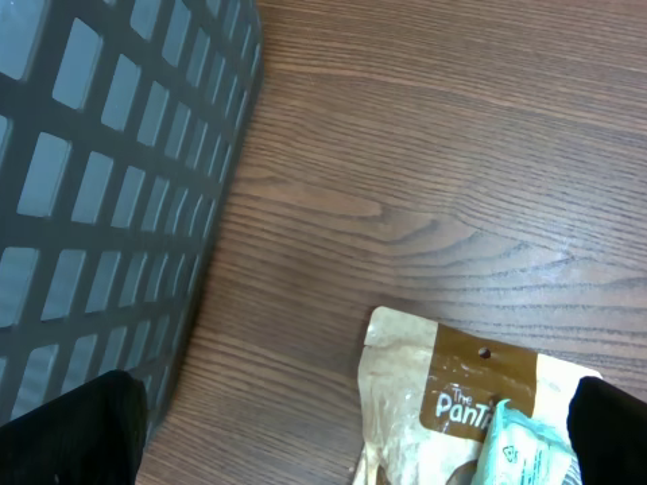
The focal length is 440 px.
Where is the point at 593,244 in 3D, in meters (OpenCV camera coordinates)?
(0.179, 0.001, 0.277)

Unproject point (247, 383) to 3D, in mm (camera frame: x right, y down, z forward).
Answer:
(-54, 101, 317)

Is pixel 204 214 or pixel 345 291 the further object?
pixel 345 291

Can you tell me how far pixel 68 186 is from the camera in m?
0.149

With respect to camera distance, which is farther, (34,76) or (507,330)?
(507,330)

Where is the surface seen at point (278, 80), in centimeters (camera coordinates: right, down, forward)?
(-3.3, -12.1, 32.8)

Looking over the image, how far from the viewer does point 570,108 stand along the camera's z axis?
11.25 inches

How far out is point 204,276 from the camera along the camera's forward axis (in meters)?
0.319

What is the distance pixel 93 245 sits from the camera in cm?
17.2

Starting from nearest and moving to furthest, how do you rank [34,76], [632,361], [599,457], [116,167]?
[599,457] → [34,76] → [116,167] → [632,361]

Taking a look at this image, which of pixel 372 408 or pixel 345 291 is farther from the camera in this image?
pixel 345 291

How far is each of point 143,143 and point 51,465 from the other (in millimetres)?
139

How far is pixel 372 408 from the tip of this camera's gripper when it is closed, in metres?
0.193

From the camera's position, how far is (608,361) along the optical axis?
271 mm

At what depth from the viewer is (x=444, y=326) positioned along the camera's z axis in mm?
285

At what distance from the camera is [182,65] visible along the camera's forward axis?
7.80 inches

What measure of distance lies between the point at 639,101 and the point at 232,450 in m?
0.370

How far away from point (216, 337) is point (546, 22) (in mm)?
323

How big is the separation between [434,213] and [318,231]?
8.2cm

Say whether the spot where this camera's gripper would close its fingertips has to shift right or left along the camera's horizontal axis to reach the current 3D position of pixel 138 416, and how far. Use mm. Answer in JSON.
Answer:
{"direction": "left", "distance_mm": 47}

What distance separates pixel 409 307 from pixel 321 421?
100 millimetres

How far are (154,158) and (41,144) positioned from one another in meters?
0.065

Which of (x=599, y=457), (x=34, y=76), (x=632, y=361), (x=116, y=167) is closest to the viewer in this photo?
(x=599, y=457)

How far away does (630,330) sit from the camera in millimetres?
270

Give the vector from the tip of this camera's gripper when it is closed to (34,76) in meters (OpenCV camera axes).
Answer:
(-0.085, -0.080, 0.030)

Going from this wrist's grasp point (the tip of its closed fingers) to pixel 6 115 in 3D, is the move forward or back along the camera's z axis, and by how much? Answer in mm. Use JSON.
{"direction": "forward", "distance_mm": 25}

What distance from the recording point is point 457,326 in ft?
0.954
